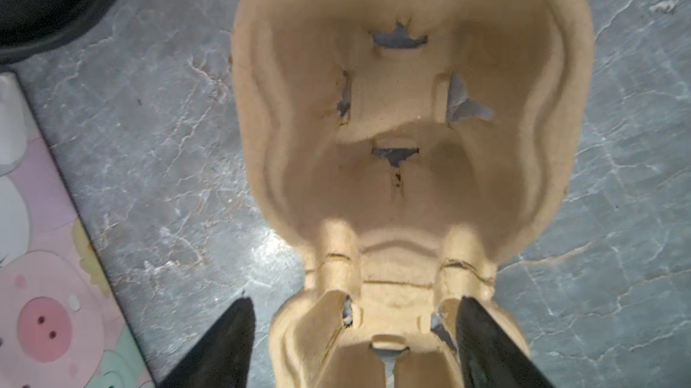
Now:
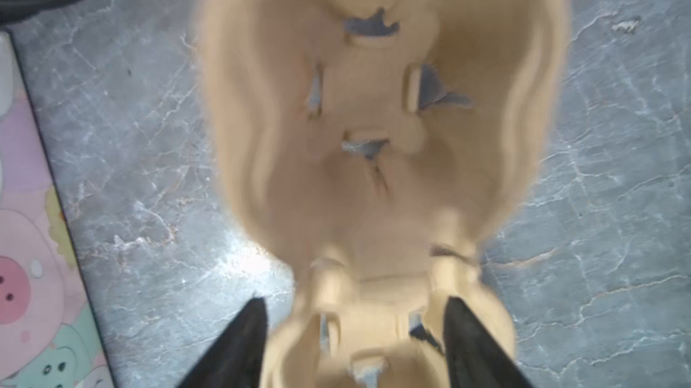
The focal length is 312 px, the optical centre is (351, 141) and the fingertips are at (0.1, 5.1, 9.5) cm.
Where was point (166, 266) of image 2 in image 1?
[197, 286]
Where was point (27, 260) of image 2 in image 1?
[64, 296]
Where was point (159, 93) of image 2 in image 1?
[172, 120]
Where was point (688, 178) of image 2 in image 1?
out of view
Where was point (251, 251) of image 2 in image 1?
[279, 266]
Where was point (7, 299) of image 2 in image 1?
[51, 337]
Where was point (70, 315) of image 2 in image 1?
[112, 341]
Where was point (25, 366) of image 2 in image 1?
out of view
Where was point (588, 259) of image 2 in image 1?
[626, 249]
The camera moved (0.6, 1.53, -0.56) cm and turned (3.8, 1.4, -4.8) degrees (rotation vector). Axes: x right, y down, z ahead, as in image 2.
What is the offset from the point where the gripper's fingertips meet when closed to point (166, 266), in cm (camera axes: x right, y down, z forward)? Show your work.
Same point in image 1: (197, 286)
Lens distortion: small
Corrected for the turn = (197, 286) rotated by (-3.8, -1.4, 4.8) degrees = (169, 300)
Shift in y = 300 − 266 = 34 px
Pixels from centre = 300 − 141 = 159 px
Depth = (focal length × move down − pixels from centre × move ahead) / shift = (312 × 1.53 − 159 × (-0.56)) / 34 = (477.36 − (-89.04)) / 34 = 566.4 / 34 = 16.7 cm
Right of the camera ≈ -10.0 cm
Down from the camera ≈ 6.3 cm
From the fingertips = (right, down, depth) − fingertips = (-10.0, 6.3, 16.7) − (0.1, 5.1, 9.5) = (-10.1, 1.2, 7.2) cm
Would closing now pinch that exact spot? no
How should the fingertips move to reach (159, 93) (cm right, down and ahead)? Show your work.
Same point in image 1: (172, 120)
Lens distortion: small
Corrected for the turn = (172, 120) rotated by (-3.8, -1.4, 4.8) degrees = (164, 125)
Shift in y = 125 − 93 = 32 px
Pixels from centre = 125 − 141 = -16 px
Depth = (focal length × move down − pixels from centre × move ahead) / shift = (312 × 1.53 − (-16) × (-0.56)) / 32 = (477.36 − 8.96) / 32 = 468.4 / 32 = 14.6 cm
Right of the camera = (x − centre x) × depth / focal length = (159 − 351) × 14.6 / 312 = -9.0 cm
Down from the camera = (y − centre y) × depth / focal length = (93 − 141) × 14.6 / 312 = -2.2 cm
From the fingertips = (right, down, depth) − fingertips = (-9.0, -2.2, 14.6) − (0.1, 5.1, 9.5) = (-9.1, -7.3, 5.1) cm
Would closing now pinch that exact spot? no
